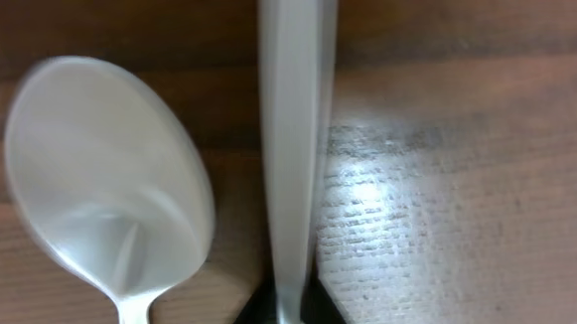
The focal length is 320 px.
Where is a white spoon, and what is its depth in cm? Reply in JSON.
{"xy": [108, 180], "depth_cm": 6.9}
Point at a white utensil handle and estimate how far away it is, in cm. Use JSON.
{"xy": [139, 322], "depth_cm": 10.1}
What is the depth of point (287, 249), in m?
0.086
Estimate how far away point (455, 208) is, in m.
0.079
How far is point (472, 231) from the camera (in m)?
0.084
